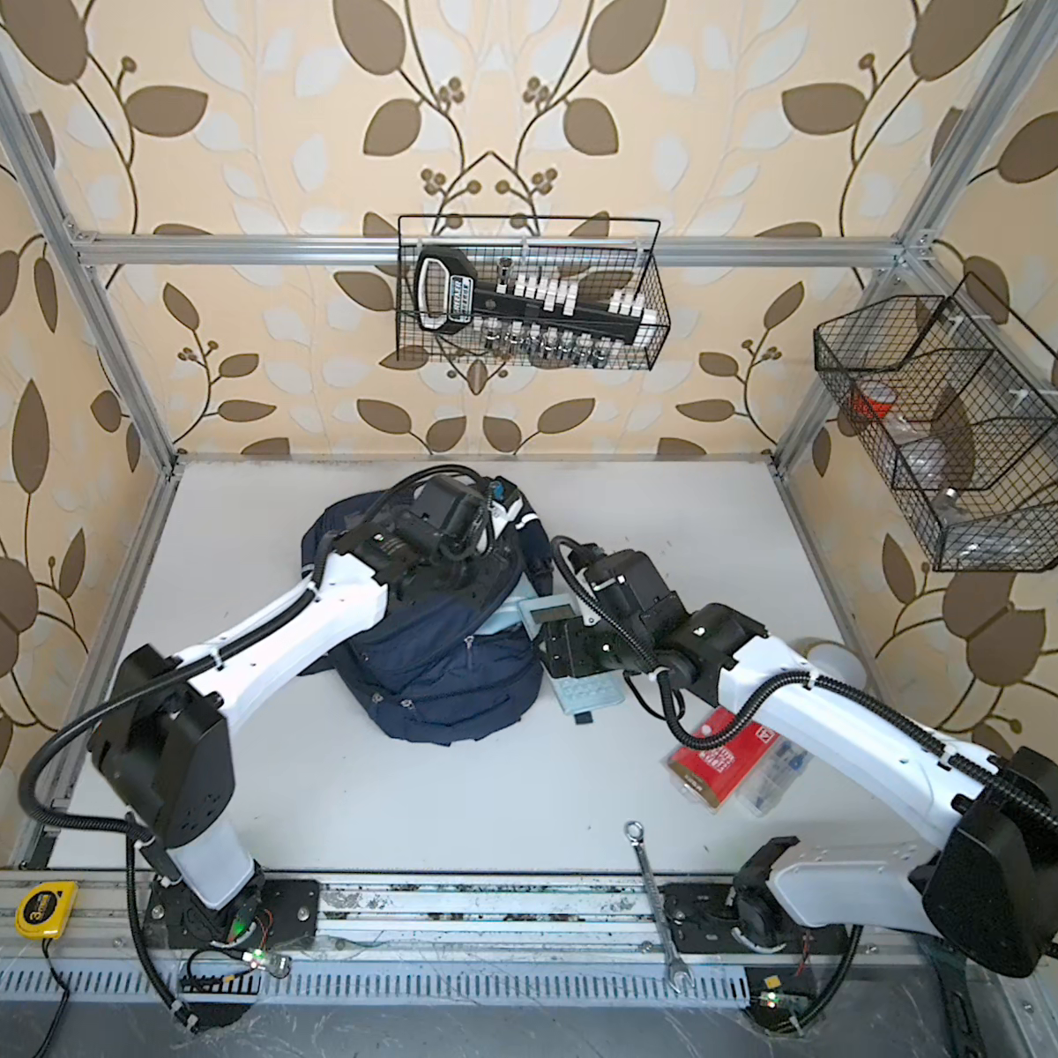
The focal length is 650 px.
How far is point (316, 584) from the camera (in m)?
0.535
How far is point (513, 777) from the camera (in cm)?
85.9
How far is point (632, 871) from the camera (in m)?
0.787
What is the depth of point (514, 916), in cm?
76.2
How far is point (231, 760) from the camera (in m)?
0.479
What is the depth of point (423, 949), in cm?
73.8
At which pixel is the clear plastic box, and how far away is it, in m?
(771, 779), 0.844 m
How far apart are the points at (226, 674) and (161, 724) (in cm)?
8.2
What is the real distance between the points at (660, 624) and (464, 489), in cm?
22.9
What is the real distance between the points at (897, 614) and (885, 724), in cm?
61.8
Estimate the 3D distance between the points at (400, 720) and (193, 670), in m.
0.420
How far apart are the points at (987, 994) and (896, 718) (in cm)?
52.7
